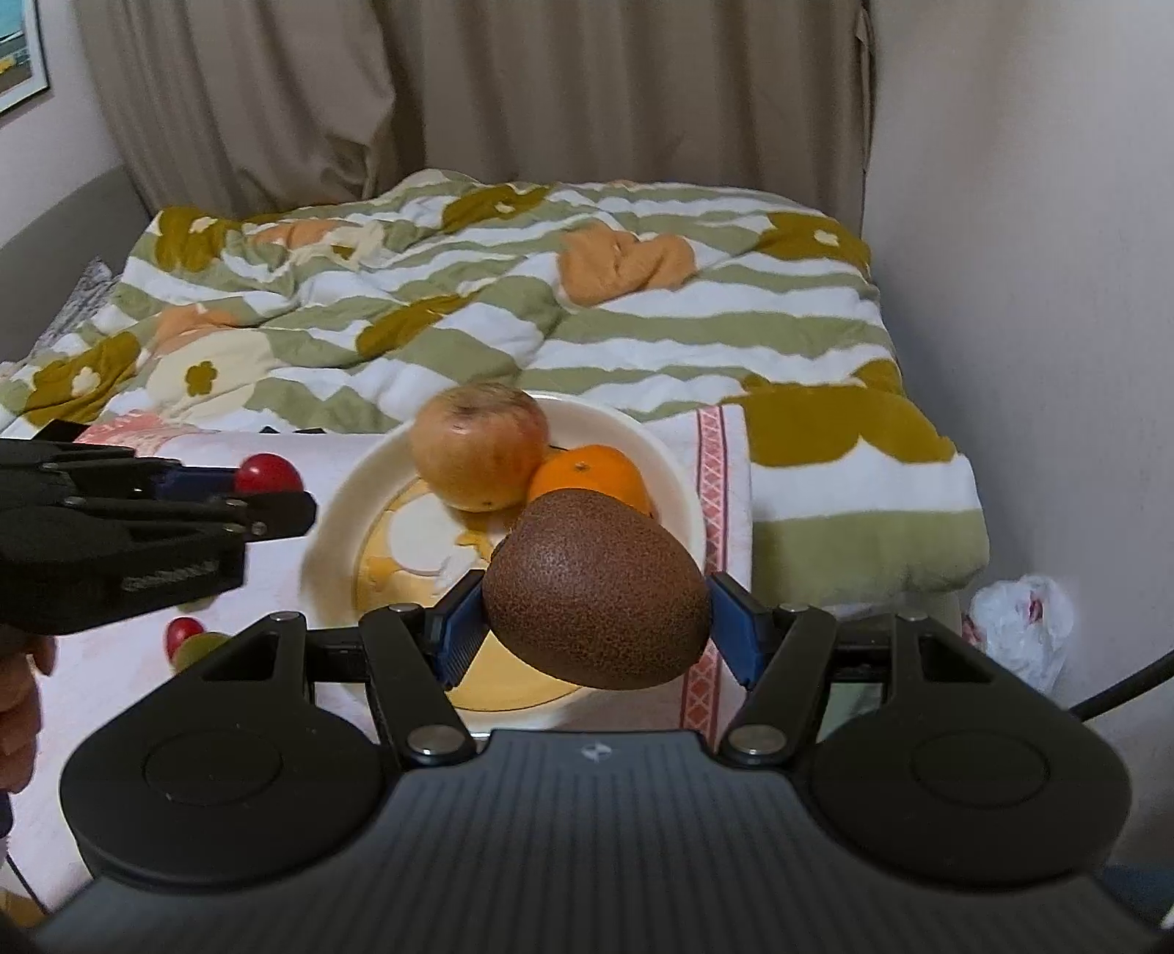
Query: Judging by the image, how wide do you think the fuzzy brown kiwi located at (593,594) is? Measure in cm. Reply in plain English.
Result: A grasp on the fuzzy brown kiwi located at (593,594) requires a jaw opening of about 5.3 cm.
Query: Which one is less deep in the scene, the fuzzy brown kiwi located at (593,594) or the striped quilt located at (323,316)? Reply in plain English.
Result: Of the fuzzy brown kiwi located at (593,594) and the striped quilt located at (323,316), nearest the camera position is the fuzzy brown kiwi.
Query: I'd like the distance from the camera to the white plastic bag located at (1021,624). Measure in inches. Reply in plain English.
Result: Measured from the camera, the white plastic bag located at (1021,624) is 18.0 in away.
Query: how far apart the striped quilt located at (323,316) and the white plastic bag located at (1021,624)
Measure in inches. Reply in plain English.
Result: In the real scene, the striped quilt located at (323,316) and the white plastic bag located at (1021,624) are separated by 43.0 in, point to point.
